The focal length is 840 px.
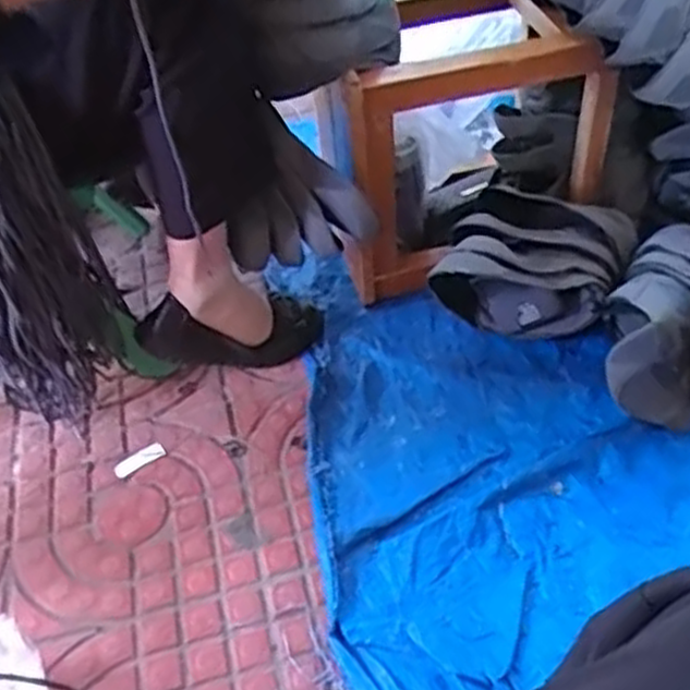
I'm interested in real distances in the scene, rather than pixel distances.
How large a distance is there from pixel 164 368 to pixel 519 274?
0.425 metres

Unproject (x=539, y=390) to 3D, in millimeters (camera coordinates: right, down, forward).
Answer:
(219, 52, 945)

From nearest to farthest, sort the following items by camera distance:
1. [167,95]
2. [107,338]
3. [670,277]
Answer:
[167,95] → [670,277] → [107,338]

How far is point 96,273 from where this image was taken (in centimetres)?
87.3

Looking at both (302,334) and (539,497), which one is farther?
(302,334)

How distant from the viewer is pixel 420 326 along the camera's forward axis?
1.027 metres

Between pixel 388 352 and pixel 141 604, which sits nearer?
pixel 141 604

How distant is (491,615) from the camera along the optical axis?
0.772m

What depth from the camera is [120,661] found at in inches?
30.78

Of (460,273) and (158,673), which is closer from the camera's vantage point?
(158,673)

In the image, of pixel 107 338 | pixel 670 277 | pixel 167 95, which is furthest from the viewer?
pixel 107 338

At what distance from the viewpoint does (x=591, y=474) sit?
864 mm

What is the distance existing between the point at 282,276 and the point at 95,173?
333 millimetres

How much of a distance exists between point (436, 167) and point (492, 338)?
0.240 m

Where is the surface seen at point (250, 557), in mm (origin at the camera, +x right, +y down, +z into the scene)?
(-94, 210, 845)

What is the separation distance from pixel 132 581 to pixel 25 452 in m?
0.217

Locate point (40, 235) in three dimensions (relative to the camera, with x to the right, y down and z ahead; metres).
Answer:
(-0.286, -0.103, 0.798)

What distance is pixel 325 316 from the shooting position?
104.2 cm

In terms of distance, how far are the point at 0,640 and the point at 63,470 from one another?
21.8cm

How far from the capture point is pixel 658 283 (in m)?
0.837

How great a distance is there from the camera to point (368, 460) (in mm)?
903

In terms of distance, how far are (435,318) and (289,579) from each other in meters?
0.369

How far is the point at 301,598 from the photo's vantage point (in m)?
0.806
